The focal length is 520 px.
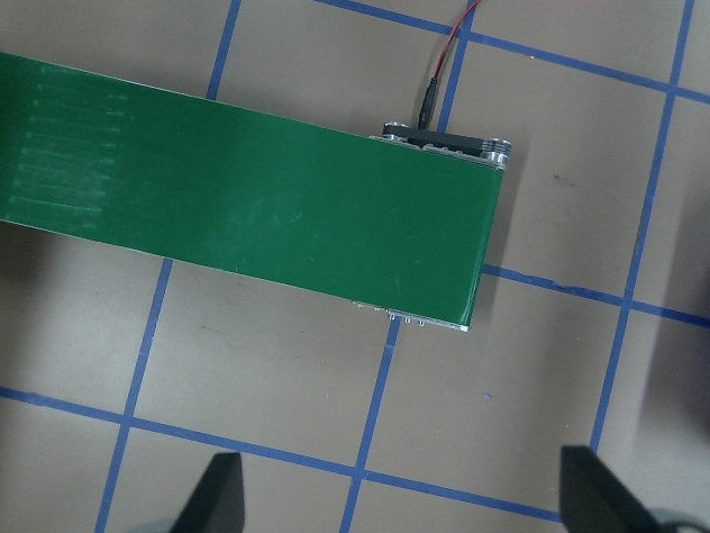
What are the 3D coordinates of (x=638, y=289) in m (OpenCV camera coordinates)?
(0.305, 0.025, 0.555)

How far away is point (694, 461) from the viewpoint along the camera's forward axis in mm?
554

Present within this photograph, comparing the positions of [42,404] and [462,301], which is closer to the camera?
[462,301]

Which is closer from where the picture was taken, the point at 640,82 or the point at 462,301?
the point at 462,301

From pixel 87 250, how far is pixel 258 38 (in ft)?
0.92

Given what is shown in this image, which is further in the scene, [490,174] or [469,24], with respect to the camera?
[469,24]

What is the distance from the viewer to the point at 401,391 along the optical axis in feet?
1.78

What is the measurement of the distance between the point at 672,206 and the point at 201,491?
0.59m

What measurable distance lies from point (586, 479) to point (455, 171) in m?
0.38

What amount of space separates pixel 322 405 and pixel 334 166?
245 millimetres

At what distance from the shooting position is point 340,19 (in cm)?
54.9

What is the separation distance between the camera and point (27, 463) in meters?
0.53

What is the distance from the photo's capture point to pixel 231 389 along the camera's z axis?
1.761 feet

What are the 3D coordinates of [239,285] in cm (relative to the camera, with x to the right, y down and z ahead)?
(-11.9, 1.9, 53.9)

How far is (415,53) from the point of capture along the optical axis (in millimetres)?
551

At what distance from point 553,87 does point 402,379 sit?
1.153ft

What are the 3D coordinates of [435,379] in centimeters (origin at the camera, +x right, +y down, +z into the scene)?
(8.4, 11.9, 54.5)

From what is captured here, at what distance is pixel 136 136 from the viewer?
0.47 metres

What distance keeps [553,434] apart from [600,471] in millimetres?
465

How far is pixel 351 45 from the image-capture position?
1.800 ft

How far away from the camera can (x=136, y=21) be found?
54.1cm
